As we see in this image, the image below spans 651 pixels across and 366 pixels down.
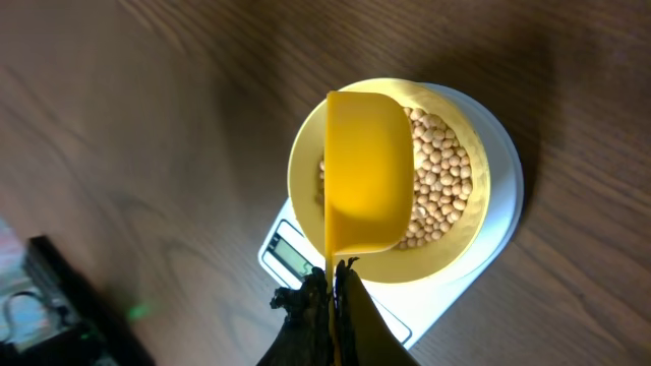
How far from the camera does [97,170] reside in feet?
1.469

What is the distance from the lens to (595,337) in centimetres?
21.8

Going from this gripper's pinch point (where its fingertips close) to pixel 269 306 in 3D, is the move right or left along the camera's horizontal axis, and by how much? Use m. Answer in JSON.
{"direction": "left", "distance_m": 0.054}

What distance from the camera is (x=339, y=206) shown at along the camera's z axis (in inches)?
3.93

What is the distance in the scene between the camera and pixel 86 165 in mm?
458

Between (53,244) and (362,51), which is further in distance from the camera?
(53,244)

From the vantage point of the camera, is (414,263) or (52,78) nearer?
(414,263)

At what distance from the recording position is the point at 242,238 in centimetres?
34.4

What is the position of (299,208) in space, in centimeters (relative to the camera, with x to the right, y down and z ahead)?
(-1.5, 1.8, 21.7)

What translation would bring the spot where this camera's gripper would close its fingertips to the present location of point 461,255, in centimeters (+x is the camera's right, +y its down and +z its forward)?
(7.2, 0.3, 7.4)

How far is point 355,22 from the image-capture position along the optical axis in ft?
0.886

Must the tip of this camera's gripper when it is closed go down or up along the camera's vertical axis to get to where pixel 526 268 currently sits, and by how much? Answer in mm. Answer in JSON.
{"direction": "down", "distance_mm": 27}

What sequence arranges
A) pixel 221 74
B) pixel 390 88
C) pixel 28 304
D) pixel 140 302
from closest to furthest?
pixel 390 88 < pixel 221 74 < pixel 140 302 < pixel 28 304

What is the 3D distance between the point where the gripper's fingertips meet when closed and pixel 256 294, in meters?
0.270

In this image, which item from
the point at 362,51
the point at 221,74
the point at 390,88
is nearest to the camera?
the point at 390,88

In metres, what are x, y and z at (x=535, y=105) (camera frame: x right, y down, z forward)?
(0.144, -0.051, 0.221)

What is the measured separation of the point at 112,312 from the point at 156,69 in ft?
1.126

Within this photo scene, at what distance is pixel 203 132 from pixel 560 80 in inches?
12.46

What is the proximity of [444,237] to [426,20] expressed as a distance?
0.527 feet

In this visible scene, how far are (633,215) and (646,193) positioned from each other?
0.57 inches

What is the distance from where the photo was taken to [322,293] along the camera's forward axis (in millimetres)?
85

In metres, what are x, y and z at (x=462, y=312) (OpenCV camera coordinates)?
(0.108, 0.102, 0.254)

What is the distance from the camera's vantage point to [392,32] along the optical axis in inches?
10.16

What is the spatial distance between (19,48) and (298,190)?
0.579 m

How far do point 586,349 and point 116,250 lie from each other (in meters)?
0.510

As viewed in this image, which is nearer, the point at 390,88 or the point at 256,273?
the point at 390,88

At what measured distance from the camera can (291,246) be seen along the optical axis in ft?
0.970
